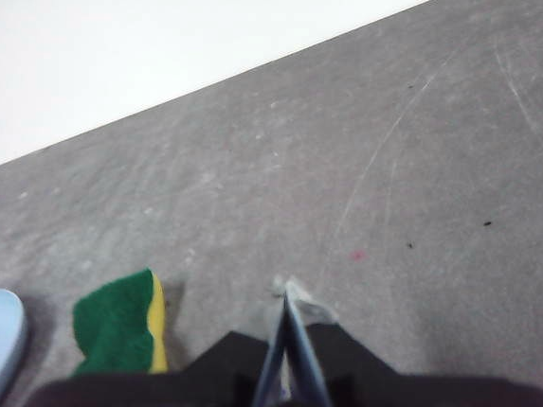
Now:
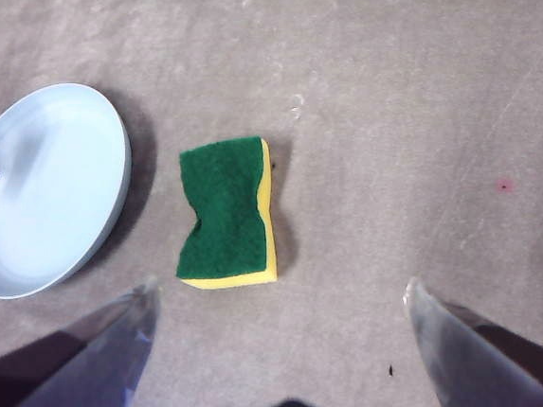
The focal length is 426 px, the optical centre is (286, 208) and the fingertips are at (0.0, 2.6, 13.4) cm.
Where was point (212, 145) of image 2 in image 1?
[105, 286]
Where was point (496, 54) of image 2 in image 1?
[331, 187]
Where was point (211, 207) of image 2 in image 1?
[99, 336]
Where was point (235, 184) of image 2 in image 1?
[124, 308]
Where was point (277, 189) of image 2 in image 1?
[171, 321]
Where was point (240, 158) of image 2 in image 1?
[130, 288]
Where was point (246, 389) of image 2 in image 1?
out of view
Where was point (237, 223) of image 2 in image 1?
[123, 336]
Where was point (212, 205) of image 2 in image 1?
[100, 333]
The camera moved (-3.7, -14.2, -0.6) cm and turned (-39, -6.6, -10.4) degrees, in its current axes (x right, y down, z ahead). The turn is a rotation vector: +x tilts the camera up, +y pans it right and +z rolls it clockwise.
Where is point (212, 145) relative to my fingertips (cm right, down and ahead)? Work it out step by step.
Same point in image 1: (105, 286)
Lens distortion: small
Corrected for the turn = (105, 286) rotated by (39, 6.6, 10.4) degrees = (157, -56)
Disparity in y = -56 - 145 = -201 px
Pixels from centre = -56 - 208 = -264 px
Depth = (focal length × move down - pixels from centre × move ahead) / disparity = (426 × (-14.2) - (-264) × (-0.6)) / (-201) = (-6049.2 - 158.4) / (-201) = -6207.6 / (-201) = 30.9 cm
Right of the camera = (x - centre x) × depth / focal length = (212 - 286) × 30.9 / 426 = -5.4 cm
Down from the camera = (y - centre y) × depth / focal length = (145 - 208) × 30.9 / 426 = -4.6 cm
From the fingertips = (right, down, depth) - fingertips = (-5.4, -4.6, 30.9) - (0.0, 2.6, 13.4) = (-5.4, -7.2, 17.5) cm
If I closed now, would that point be between the fingertips? no
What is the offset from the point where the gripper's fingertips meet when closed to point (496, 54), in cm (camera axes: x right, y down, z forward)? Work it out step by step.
Same point in image 1: (331, 187)
Lens distortion: small
Corrected for the turn = (331, 187) rotated by (39, 6.6, 10.4) degrees = (445, -157)
Disparity in y = -157 - 54 = -211 px
Pixels from centre = -157 - 208 = -365 px
Depth = (focal length × move down - pixels from centre × move ahead) / disparity = (426 × (-14.2) - (-365) × (-0.6)) / (-211) = (-6049.2 - 219) / (-211) = -6268.2 / (-211) = 29.7 cm
Right of the camera = (x - centre x) × depth / focal length = (496 - 286) × 29.7 / 426 = 14.6 cm
Down from the camera = (y - centre y) × depth / focal length = (54 - 208) × 29.7 / 426 = -10.7 cm
From the fingertips = (right, down, depth) - fingertips = (14.6, -10.7, 29.7) - (0.0, 2.6, 13.4) = (14.6, -13.3, 16.3) cm
If I closed now, would that point be between the fingertips? no
